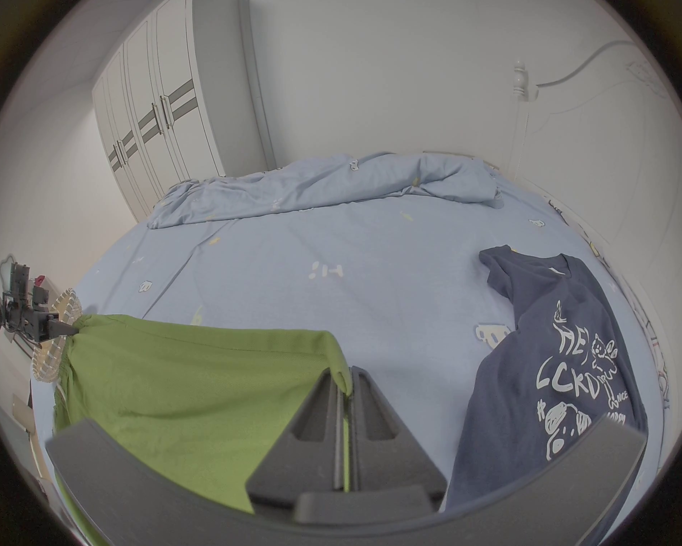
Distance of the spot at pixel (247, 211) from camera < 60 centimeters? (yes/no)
Yes
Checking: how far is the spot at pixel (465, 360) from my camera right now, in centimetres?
15.1
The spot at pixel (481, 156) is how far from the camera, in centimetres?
94.5
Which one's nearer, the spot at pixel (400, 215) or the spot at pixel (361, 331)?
spot at pixel (361, 331)
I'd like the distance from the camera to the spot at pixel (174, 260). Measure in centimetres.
34.4
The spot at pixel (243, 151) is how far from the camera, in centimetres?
105.0
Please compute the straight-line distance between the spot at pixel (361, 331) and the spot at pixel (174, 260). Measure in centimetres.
44.4
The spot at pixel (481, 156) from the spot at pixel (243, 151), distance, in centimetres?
161.5
